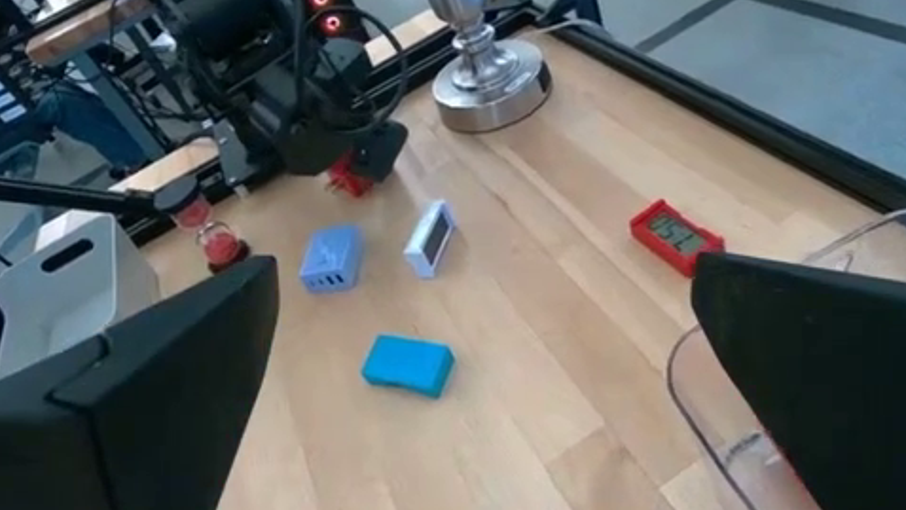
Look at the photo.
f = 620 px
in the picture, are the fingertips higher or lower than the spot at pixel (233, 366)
In the picture, the fingertips appear higher than the spot at pixel (233, 366).
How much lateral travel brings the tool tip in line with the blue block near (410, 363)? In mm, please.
Best guess: 30 mm left.
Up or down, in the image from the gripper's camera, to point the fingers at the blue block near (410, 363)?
That's a move down.
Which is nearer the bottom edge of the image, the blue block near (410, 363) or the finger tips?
The blue block near (410, 363) is nearer the bottom of the image than the finger tips.
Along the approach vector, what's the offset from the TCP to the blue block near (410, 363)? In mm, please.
Something like 276 mm.
